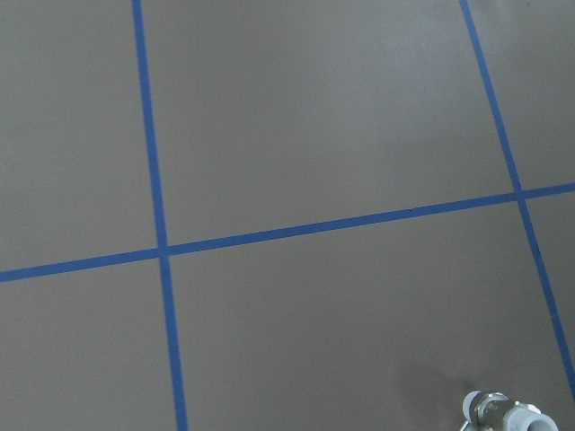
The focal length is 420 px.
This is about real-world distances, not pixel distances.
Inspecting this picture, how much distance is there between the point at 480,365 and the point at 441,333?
0.052 meters

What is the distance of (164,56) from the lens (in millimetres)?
467

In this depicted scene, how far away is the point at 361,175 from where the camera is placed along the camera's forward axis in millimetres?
465

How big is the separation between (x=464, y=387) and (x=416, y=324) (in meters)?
0.079

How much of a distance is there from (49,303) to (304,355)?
0.831 feet

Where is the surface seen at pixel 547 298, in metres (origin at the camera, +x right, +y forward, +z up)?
(0.287, 0.459, -0.090)

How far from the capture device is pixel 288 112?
0.470m

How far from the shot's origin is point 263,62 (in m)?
0.479

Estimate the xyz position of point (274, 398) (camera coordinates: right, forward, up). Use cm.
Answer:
(-1.3, 40.8, -17.7)

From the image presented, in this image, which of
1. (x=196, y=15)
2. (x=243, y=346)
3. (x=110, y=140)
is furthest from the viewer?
(x=196, y=15)

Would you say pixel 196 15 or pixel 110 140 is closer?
pixel 110 140

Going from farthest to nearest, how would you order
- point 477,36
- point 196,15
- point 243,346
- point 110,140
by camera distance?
point 477,36
point 196,15
point 110,140
point 243,346

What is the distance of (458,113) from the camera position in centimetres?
49.3

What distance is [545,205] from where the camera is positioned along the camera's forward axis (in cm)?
48.2

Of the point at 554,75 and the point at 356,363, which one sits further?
the point at 554,75

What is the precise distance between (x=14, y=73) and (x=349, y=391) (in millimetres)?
485

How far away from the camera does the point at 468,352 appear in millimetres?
438

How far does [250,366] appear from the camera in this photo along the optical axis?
412 millimetres

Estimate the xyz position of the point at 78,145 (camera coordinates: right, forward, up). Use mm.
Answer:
(-219, 437, 76)

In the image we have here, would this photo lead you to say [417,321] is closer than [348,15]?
Yes

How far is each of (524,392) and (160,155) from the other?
0.458 m

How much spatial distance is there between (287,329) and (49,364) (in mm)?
227

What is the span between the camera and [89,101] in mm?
448
